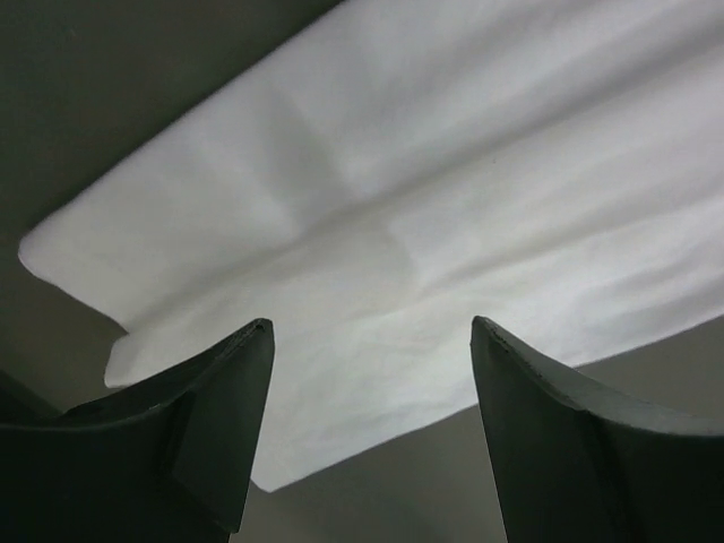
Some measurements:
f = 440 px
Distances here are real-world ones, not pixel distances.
[INFO] point-to-point distance pixel column 306, row 204–pixel column 131, row 88: 3 inches
[INFO] point-to-point distance pixel column 279, row 61–pixel column 100, row 169: 3 inches
[INFO] point-to-point distance pixel column 44, row 94–pixel column 309, row 97: 4 inches
[INFO] pixel column 309, row 97 camera range: 6 inches
